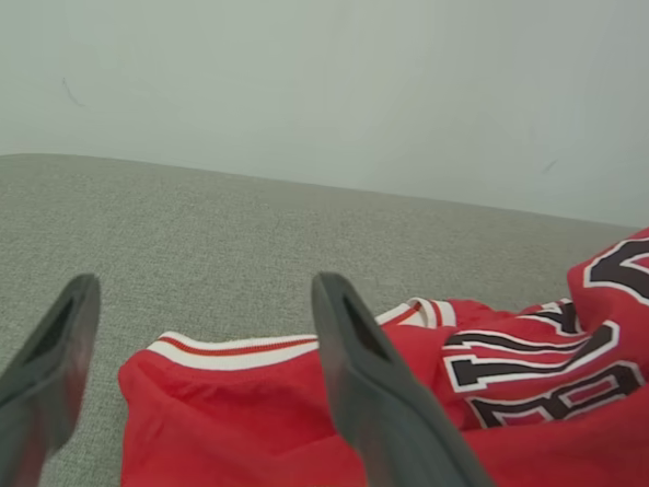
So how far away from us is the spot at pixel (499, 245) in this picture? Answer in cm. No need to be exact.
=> The camera is 40 cm from the spot at pixel (499, 245).
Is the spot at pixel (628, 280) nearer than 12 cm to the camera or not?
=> No
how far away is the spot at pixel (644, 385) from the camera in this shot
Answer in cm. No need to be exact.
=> 20 cm from the camera.
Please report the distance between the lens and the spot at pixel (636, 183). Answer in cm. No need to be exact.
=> Estimated at 67 cm.
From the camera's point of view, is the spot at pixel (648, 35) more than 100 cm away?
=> No
